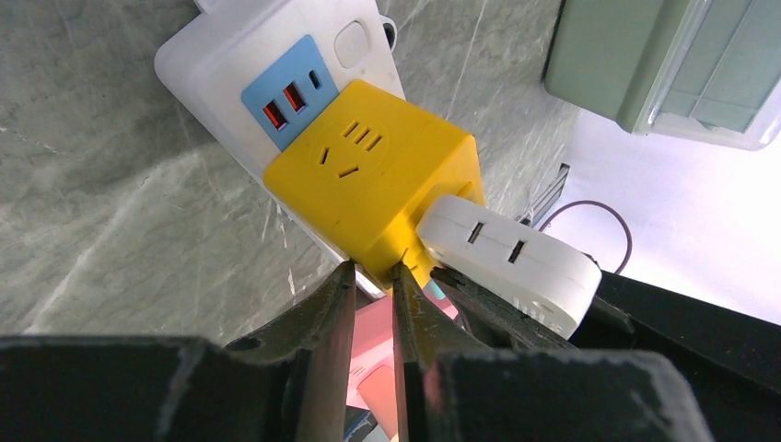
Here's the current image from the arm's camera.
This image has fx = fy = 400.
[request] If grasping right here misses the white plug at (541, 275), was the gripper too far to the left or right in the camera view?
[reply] Left
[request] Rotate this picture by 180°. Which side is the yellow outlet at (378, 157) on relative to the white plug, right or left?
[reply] Right
